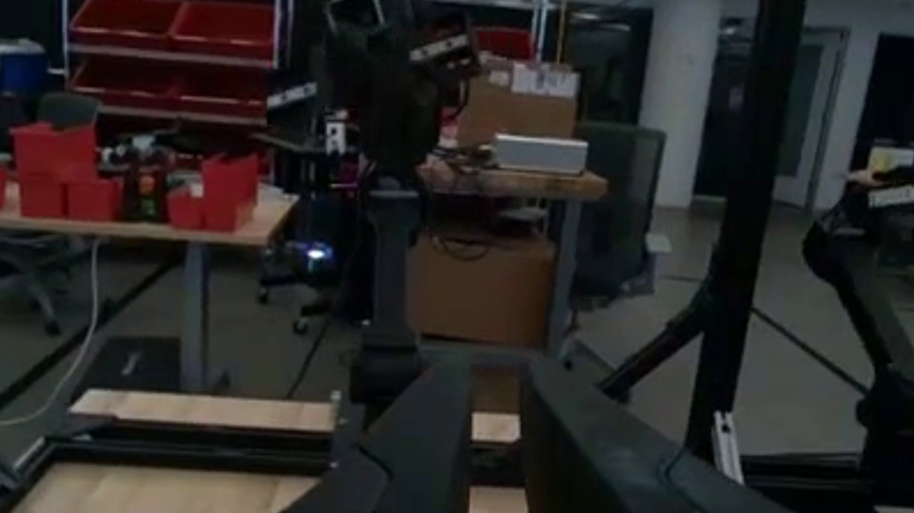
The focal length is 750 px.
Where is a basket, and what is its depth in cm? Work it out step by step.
Pixel: (127, 21)
Edge pixels: (75, 16), (174, 25)
Size in pixels = sqrt((174 - 75)^2 + (25 - 16)^2) = 99 px
True size: about 53.1 cm
Distance from the camera = focal length * true size / size in pixels = 750 * 53.1 / 99 = 402.3 cm
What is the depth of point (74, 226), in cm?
218.3
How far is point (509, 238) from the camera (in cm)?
270.0
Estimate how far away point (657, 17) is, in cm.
521.5
